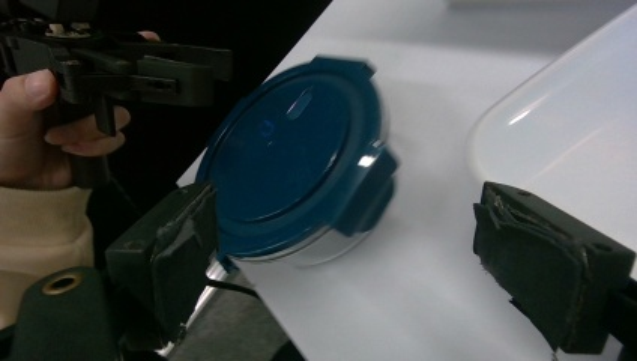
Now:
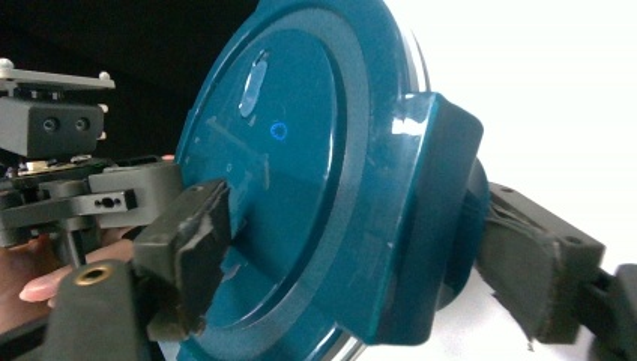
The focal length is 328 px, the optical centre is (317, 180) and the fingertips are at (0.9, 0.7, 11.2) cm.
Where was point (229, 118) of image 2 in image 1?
[277, 114]
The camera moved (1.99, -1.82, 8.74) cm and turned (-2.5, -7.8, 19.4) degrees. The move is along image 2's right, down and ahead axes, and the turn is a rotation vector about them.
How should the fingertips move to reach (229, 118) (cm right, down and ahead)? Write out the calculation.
Match in image 1: (277, 114)
Lens distortion: small
Without the rotation = (277, 114) rotated by (2.5, 7.8, -19.4) degrees = (299, 110)
Shift in x = 299 - 229 = 70 px
Pixels from centre = 299 - 317 = -18 px
Depth = (focal length * move right - pixels from centre * move ahead) / shift = (328 * 1.99 - (-18) * 8.74) / 70 = (652.72 - (-157.32)) / 70 = 810.04 / 70 = 11.6 cm
Right of the camera = (x - centre x) * depth / focal length = (229 - 317) * 11.6 / 328 = -3.1 cm
Down from the camera = (y - centre y) * depth / focal length = (118 - 180) * 11.6 / 328 = -2.2 cm
From the fingertips = (right, down, depth) - fingertips = (-3.1, -2.2, 11.6) - (0.9, 0.7, 11.2) = (-4.0, -2.9, 0.4) cm
Would the fingertips close on that exact spot? no
